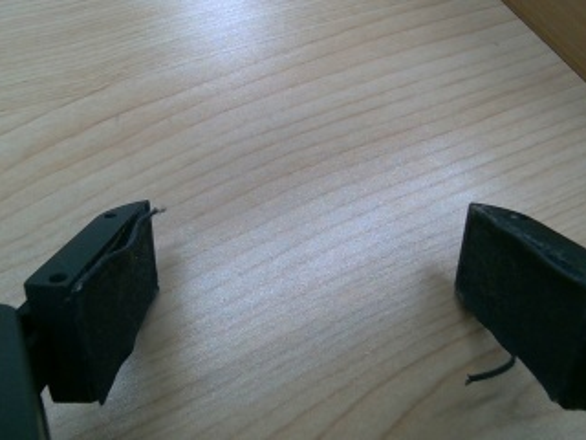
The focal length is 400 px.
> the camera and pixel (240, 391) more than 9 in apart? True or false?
False.
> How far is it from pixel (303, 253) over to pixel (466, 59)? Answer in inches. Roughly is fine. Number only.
4
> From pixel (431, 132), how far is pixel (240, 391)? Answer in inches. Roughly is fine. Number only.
4
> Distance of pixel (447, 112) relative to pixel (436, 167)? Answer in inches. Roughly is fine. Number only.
1
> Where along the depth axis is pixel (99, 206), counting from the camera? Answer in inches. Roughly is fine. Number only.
4
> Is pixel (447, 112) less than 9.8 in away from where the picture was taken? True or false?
True.
